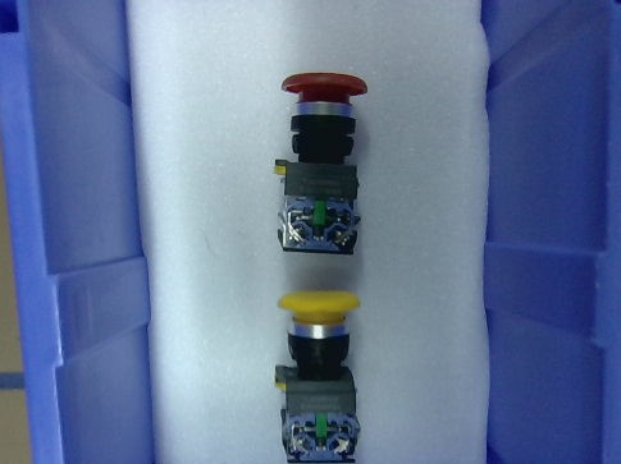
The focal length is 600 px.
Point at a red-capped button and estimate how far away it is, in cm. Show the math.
Pixel: (314, 86)
Edge pixels: (282, 86), (366, 89)
Size in the image = √((366 − 282)² + (89 − 86)²) = 84 px
True size ≈ 3.8 cm
Distance = focal length × true size / size in the image = 600 × 3.8 / 84 = 27.1 cm
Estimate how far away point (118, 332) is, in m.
0.265
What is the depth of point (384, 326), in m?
0.311
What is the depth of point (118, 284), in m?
0.265
